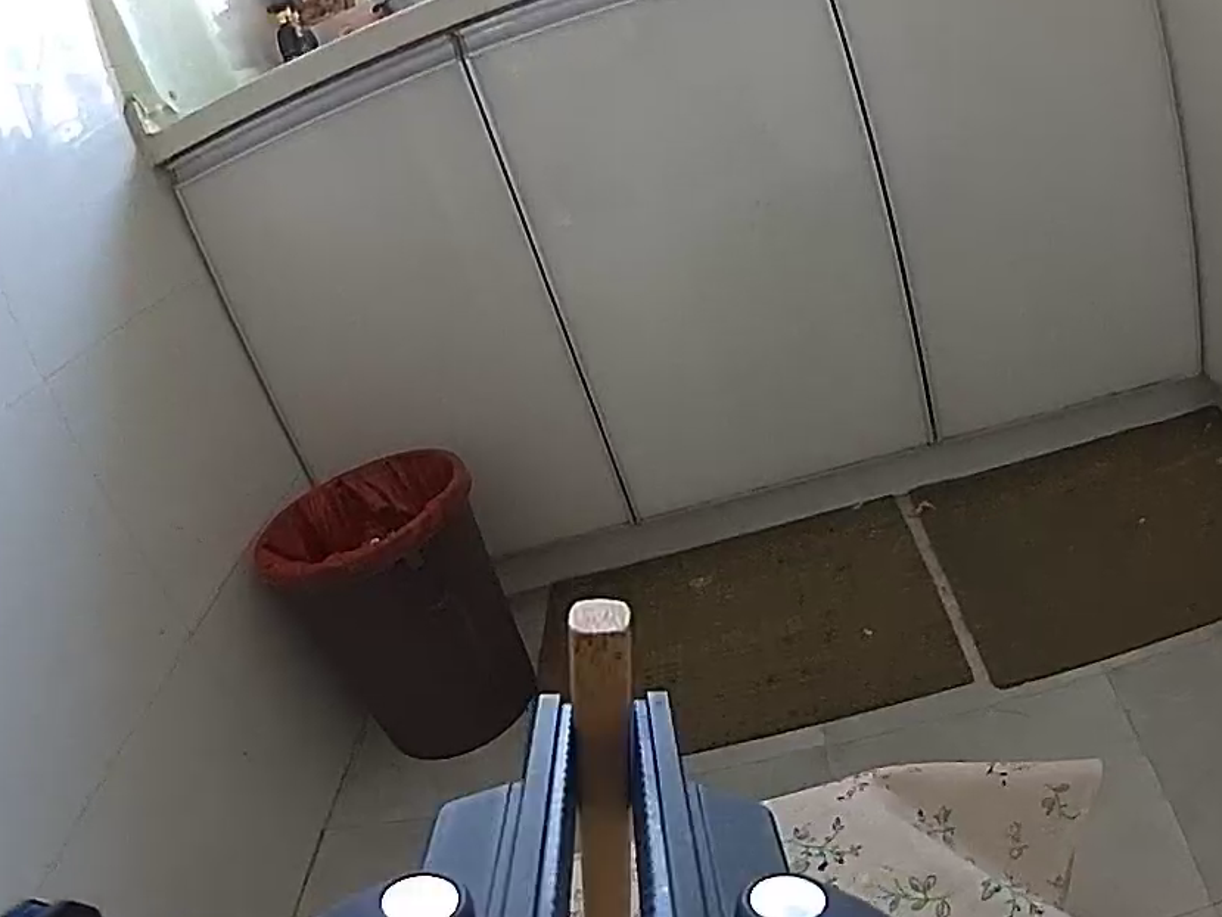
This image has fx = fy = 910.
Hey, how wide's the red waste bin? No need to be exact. 215 mm
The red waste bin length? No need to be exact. 364 mm
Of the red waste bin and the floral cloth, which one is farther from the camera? The red waste bin
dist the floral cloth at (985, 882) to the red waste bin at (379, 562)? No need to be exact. 656 mm
